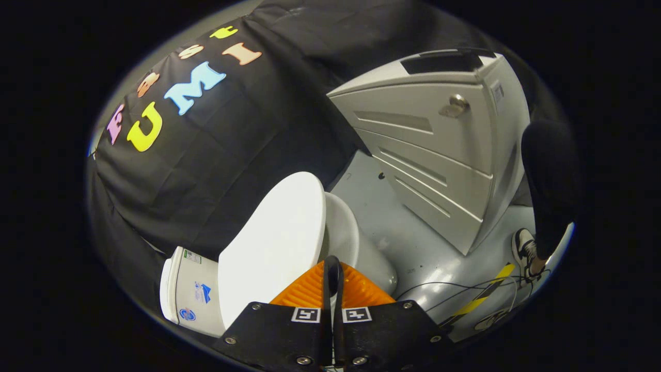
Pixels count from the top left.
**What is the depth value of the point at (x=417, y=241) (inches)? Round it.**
21 inches.

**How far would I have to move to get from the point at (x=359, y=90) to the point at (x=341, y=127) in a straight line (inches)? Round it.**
38 inches.

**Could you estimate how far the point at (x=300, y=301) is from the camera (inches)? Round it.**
3 inches.

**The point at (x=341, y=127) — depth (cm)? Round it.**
112 centimetres.

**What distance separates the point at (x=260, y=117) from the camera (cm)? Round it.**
81 centimetres.

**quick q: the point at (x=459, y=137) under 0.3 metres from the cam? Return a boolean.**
True

